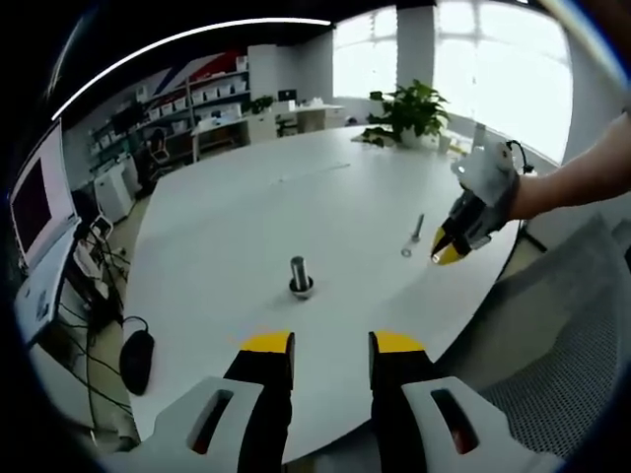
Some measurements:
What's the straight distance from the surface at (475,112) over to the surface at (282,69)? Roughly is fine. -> approx 4.33 m
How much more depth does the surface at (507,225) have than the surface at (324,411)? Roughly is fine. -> by 0.26 m
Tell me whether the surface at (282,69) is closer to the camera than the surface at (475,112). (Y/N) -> N
